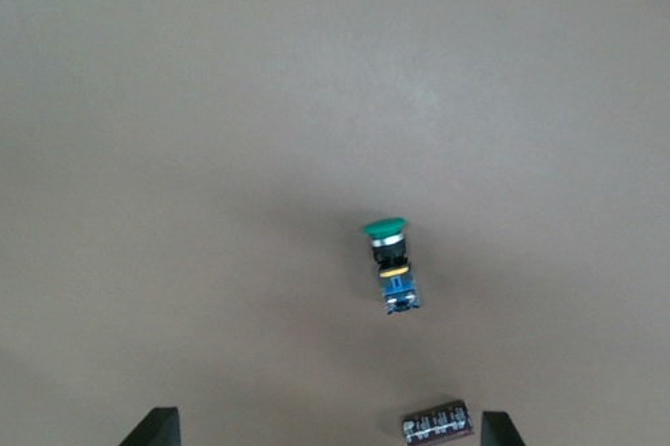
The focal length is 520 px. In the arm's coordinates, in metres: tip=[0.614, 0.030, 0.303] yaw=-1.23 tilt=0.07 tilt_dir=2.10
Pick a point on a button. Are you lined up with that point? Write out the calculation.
Button: pixel (393, 264)
Going straight down, the gripper lands at: (376, 264)
Offset right in the image ≈ 0.014 m
Offset up in the image ≈ 0.000 m
Image right, in the arm's axes = (cos(yaw), sin(yaw)) = (cos(-1.23), sin(-1.23)) = (0.334, -0.942)
Image up, in the arm's axes = (-sin(yaw), cos(yaw)) = (0.942, 0.334)
Move = offset right × image right + offset up × image up = 0.014 × (0.334, -0.942) + 0.000 × (0.942, 0.334) = (0.005, -0.013) m
Target = tip + move = (0.614, 0.030) + (0.005, -0.013) = (0.619, 0.017) m
Distance to move = √(0.005² + (-0.013)²) = 0.014 m
Lined up (within 0.02 m)? 0.014 < 0.02, so yes
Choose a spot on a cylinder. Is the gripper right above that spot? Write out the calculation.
Cylinder: pixel (437, 426)
Going straight down, the gripper lands at: (376, 264)
Offset right in the image ≈ 0.054 m
Offset up in the image ≈ -0.153 m
Image right, in the arm's axes = (cos(yaw), sin(yaw)) = (cos(-1.23), sin(-1.23)) = (0.334, -0.942)
Image up, in the arm's axes = (-sin(yaw), cos(yaw)) = (0.942, 0.334)
Move = offset right × image right + offset up × image up = 0.054 × (0.334, -0.942) + (-0.153) × (0.942, 0.334) = (-0.126, -0.102) m
Target = tip + move = (0.614, 0.030) + (-0.126, -0.102) = (0.488, -0.072) m
Distance to move = √((-0.126)² + (-0.102)²) = 0.162 m
Lined up (within 0.02 m)? 0.162 ≥ 0.02, so no
